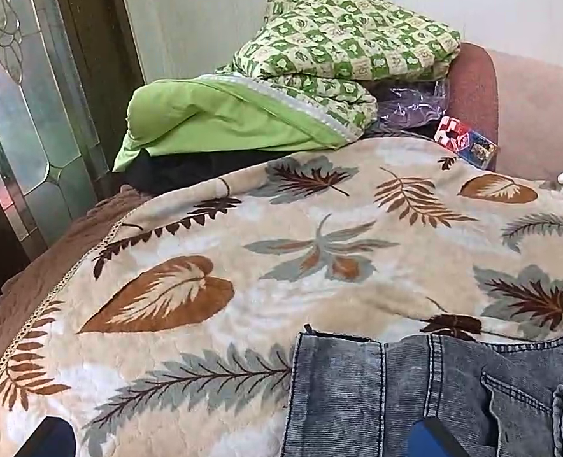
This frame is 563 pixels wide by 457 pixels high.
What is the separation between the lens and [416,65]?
2.255 feet

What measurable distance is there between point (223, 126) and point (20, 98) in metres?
0.540

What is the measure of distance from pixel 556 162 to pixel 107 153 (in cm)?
110.9

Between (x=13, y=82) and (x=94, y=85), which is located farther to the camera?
(x=94, y=85)

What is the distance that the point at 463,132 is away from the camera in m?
0.682

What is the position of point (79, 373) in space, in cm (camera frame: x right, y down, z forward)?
(-19.1, 13.2, 31.5)

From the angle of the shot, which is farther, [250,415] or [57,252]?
[57,252]

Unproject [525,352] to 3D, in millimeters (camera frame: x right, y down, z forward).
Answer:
(223, 98, 290)

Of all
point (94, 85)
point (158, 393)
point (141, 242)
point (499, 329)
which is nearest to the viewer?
point (158, 393)

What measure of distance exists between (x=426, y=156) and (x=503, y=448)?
55.0 centimetres

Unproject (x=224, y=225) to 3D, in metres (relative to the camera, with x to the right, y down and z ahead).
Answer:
(-0.075, -0.004, 0.518)

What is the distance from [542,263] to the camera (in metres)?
0.430

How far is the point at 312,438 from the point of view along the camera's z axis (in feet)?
0.754

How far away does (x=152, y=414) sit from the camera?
27.9 centimetres

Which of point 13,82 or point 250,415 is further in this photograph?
point 13,82

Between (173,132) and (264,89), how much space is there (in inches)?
6.51

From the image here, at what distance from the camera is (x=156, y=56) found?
3.648ft

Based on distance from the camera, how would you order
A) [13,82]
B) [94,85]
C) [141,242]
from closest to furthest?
[141,242]
[13,82]
[94,85]

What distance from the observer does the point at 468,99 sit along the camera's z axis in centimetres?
68.7

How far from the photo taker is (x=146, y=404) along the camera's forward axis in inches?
11.27

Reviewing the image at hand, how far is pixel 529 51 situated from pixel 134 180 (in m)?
0.973

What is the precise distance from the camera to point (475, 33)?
0.812 metres

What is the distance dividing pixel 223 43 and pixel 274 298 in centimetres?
93.2
